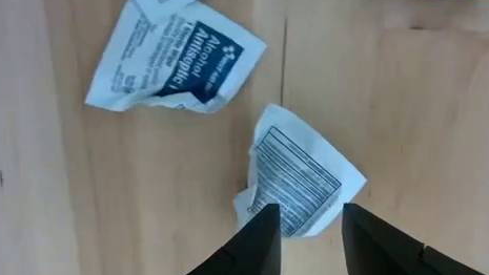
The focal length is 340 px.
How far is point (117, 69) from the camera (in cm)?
11.8
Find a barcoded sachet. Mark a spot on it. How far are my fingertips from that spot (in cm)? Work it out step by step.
Where the fingertips would meet: at (319, 224), depth ≈ 10.9 cm
Barcoded sachet: at (296, 187), depth ≈ 12.6 cm
Ahead = object depth − fingertip depth = 12.6 − 10.9 = 1.7 cm
Right of the fingertips ≈ -0.7 cm
Down from the fingertips ≈ -1.1 cm
Distance = √(ahead² + right² + down²) = √(1.7² + (-0.7)² + (-1.1)²) = 2.1 cm
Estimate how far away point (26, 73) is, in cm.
12.3
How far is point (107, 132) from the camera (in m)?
0.127
